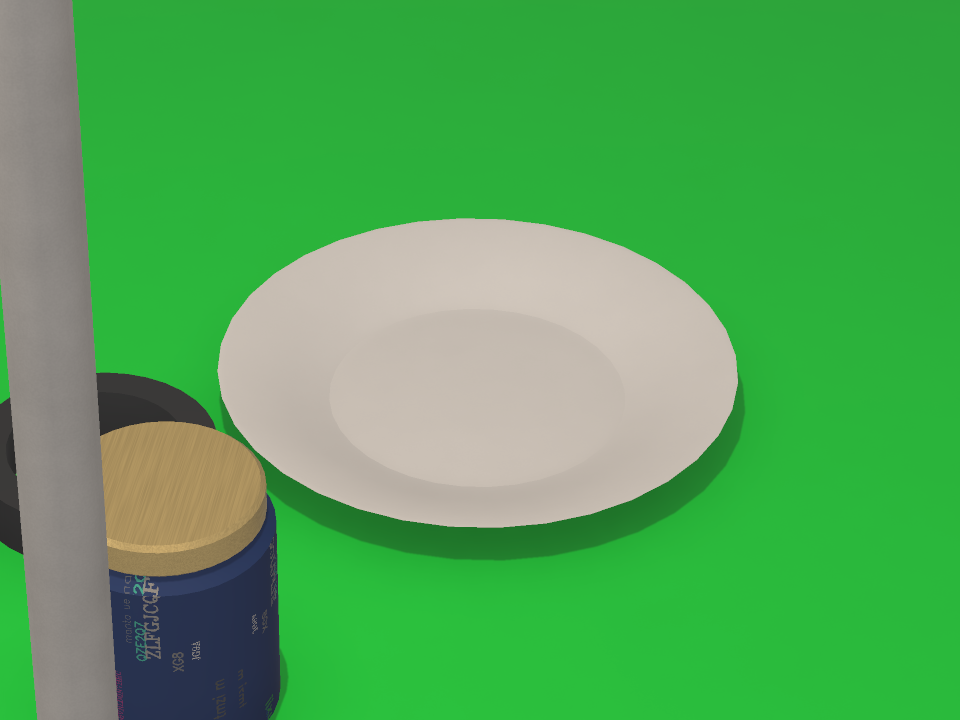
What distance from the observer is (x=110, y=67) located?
66.81 inches

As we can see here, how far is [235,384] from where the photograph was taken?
4.743 feet

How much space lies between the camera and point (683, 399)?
4.768ft

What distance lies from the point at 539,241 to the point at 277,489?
203 mm

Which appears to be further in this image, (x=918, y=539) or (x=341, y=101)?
(x=341, y=101)

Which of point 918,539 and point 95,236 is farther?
point 95,236

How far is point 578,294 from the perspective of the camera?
1.52 m

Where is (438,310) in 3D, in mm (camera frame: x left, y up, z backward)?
(19, 23, -1521)

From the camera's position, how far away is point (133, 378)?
1.44 meters

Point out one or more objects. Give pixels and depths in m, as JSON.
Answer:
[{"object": "plate", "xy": [477, 373], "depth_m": 1.482}]

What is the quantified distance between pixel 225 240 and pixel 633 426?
0.793 feet

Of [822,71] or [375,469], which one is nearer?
[375,469]

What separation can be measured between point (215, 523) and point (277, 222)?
382 mm

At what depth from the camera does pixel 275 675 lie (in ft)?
4.23

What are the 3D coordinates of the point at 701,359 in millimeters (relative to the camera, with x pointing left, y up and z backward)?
(-99, 0, -1472)

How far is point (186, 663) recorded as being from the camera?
4.075 ft

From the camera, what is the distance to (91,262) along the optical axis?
1555 millimetres

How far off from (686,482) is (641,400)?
0.05 meters
